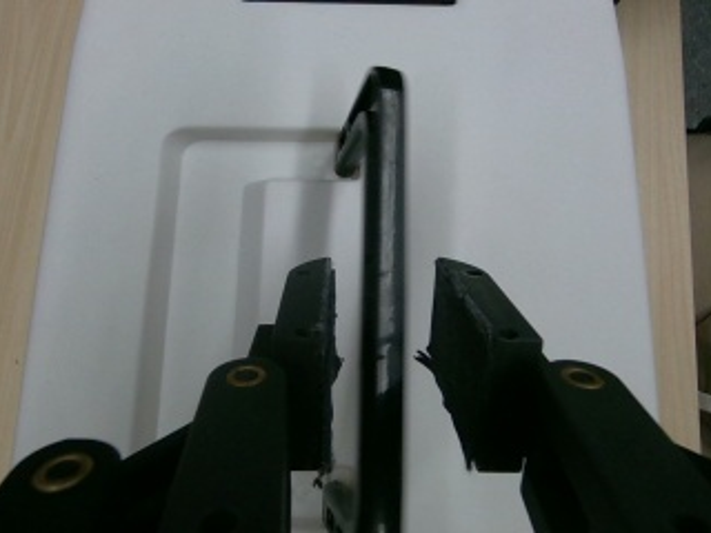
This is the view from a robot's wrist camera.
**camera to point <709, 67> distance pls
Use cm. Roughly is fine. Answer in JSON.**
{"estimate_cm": 101}

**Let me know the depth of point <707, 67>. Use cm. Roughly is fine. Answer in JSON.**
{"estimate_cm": 101}

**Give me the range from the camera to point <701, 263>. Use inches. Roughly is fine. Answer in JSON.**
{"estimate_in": 15}

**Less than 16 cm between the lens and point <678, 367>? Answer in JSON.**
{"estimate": false}

